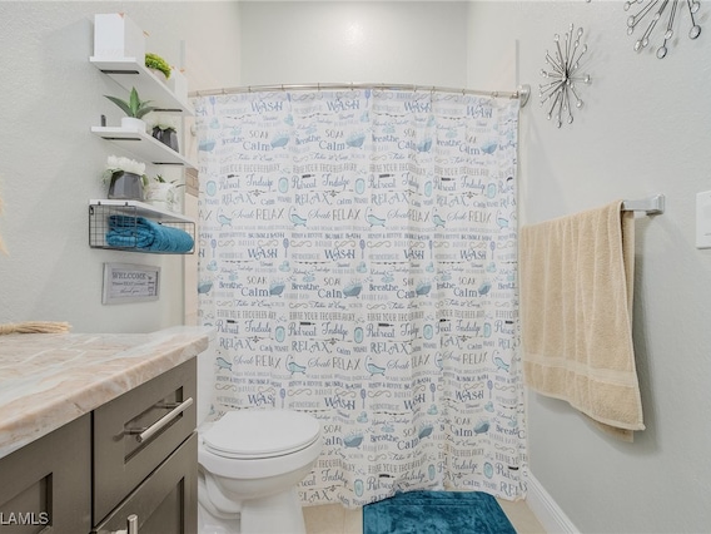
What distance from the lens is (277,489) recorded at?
4.62 ft

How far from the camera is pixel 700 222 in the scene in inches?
35.7

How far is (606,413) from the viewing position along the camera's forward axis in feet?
3.73

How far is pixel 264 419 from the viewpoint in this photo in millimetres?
1630

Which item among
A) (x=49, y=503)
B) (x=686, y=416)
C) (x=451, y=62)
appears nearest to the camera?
(x=49, y=503)

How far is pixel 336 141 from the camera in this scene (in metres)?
1.92

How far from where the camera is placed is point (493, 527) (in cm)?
168

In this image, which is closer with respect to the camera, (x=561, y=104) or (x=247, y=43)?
(x=561, y=104)

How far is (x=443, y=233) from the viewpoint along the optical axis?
6.38 ft

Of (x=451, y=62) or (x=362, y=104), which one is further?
(x=451, y=62)

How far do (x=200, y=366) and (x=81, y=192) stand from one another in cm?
81

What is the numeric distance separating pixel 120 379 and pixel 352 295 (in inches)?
53.5

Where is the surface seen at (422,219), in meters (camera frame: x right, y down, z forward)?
(0.33, -0.23, 1.92)

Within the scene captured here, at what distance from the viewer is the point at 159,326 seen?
175 cm

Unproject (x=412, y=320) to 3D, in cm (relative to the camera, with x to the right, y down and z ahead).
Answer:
(28, 26, 191)

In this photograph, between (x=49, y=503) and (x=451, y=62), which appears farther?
(x=451, y=62)

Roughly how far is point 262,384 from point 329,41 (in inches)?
90.0

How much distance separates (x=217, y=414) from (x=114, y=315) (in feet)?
2.53

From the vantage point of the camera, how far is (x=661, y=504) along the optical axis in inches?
41.5

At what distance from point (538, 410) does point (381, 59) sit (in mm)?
2391

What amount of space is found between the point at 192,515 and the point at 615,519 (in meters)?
1.27

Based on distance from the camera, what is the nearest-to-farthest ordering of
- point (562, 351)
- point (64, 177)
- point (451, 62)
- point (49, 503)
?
point (49, 503) → point (64, 177) → point (562, 351) → point (451, 62)

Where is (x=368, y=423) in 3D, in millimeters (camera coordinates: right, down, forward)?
(64, 741, 1888)
